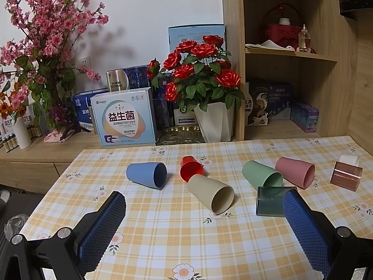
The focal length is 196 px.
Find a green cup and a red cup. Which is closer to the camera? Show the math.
Green cup: at (261, 175), depth ≈ 45.9 cm
Red cup: at (190, 168), depth ≈ 55.2 cm
Depths: 45.9 < 55.2
Closer to the camera: green cup
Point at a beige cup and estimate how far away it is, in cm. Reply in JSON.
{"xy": [211, 190], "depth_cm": 41.4}
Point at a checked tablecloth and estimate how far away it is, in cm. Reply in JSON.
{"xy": [204, 242], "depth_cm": 35.7}
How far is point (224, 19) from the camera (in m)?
0.826
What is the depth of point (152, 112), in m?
0.807
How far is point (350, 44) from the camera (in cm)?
58.6
